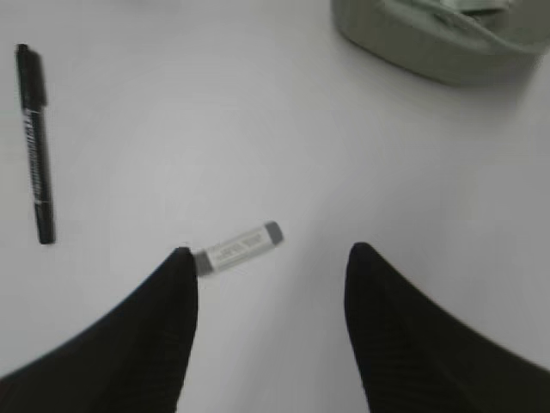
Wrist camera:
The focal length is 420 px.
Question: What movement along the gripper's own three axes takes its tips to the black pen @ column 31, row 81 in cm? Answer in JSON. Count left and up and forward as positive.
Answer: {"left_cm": 16.2, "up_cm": 2.1, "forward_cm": 20.1}

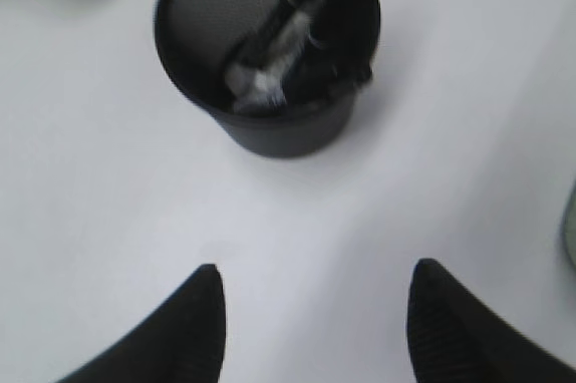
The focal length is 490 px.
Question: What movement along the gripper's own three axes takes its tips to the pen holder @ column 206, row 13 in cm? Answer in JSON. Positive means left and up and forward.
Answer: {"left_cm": 4.7, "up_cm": 5.7, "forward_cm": 13.3}

